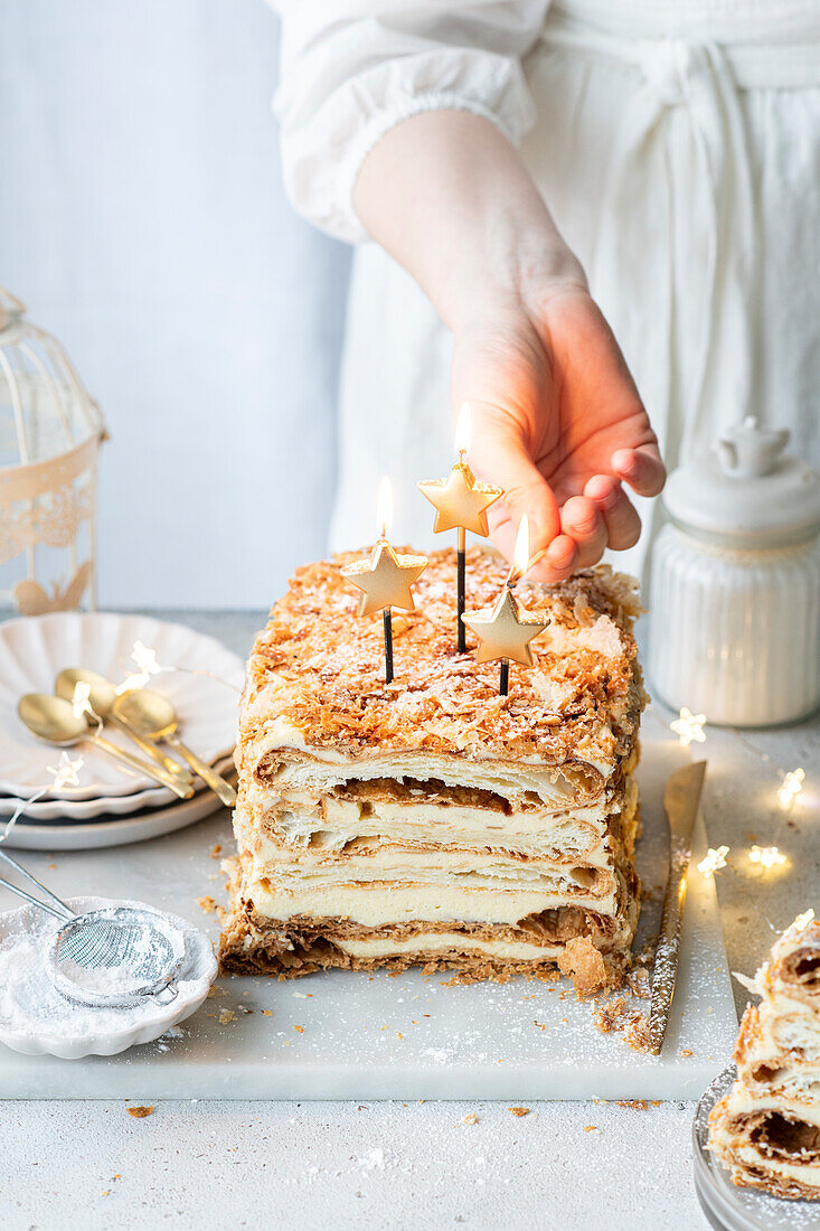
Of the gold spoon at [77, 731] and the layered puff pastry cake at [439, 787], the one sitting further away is the gold spoon.
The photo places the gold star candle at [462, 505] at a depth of 73.9 centimeters.
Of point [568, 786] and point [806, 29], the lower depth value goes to point [568, 786].
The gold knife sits 77.7 centimeters from the camera.
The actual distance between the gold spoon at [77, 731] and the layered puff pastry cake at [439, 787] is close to 19.5 centimeters.
